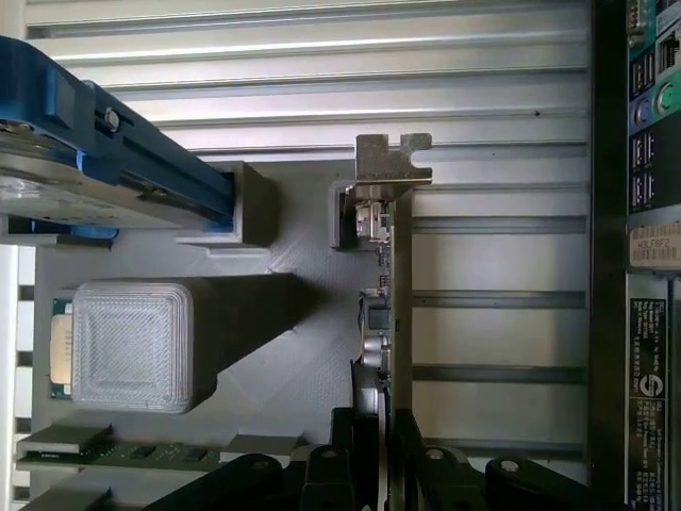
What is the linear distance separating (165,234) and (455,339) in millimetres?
172

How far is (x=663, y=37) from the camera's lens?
0.563ft

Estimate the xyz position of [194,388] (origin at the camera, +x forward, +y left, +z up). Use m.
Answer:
(0.090, 0.031, -0.028)

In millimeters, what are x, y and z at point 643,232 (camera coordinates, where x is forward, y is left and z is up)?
(182, -134, 12)

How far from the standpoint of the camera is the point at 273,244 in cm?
23.1

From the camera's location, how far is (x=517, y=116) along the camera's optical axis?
0.224 metres

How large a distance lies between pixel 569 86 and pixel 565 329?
129 mm

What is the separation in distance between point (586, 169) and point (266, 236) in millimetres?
172

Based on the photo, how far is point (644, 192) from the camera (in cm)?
18.3

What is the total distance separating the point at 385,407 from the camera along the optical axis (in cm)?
13.1

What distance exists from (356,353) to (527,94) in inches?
6.57

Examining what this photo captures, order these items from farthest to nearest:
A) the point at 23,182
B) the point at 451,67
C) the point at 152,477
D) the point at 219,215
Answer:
the point at 451,67
the point at 152,477
the point at 219,215
the point at 23,182

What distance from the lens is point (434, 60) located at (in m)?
0.230

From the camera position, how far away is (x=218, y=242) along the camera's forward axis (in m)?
0.198

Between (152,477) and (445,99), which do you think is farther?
(445,99)

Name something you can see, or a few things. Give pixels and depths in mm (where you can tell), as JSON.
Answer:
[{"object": "gpu", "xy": [397, 309]}, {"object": "grey fixture tray", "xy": [287, 309], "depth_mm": 211}]

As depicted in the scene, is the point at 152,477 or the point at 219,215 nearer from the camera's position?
the point at 219,215

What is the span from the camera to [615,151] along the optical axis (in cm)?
19.6
